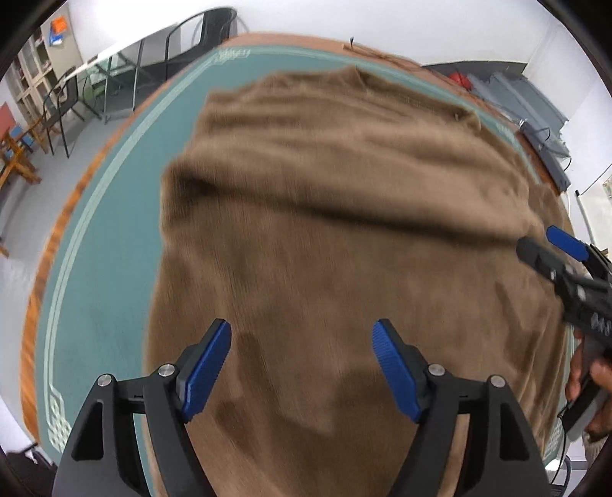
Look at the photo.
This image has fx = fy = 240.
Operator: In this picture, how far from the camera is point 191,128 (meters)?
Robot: 0.219
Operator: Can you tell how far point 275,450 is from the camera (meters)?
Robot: 0.111
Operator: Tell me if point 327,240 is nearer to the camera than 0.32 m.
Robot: yes
